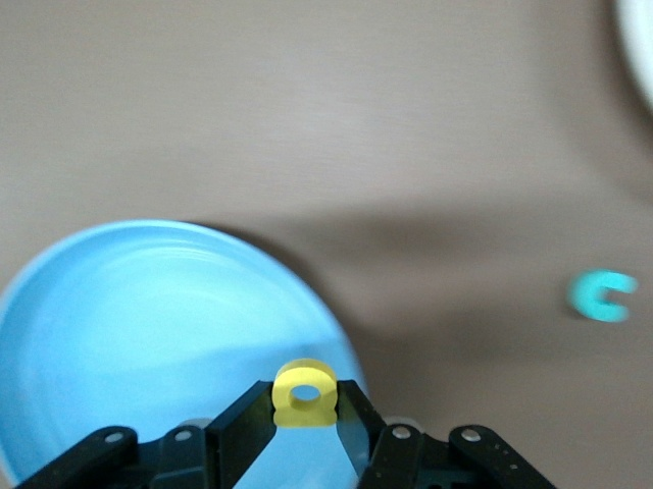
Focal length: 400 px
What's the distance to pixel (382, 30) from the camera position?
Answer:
18.2 cm
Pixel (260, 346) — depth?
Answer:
20.1 cm
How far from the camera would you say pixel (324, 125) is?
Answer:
19.1 cm
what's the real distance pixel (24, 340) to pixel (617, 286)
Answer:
29.9 cm
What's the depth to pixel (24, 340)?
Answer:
20.5 cm
